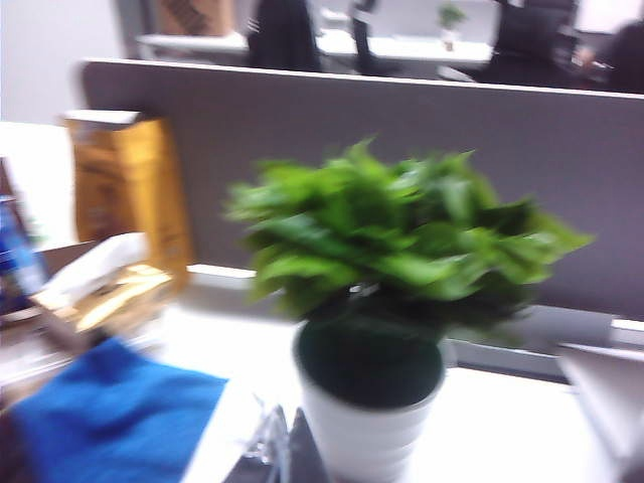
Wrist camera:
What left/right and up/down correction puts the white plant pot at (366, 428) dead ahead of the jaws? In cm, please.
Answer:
4 cm right and 25 cm down
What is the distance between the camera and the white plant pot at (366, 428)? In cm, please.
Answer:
39 cm
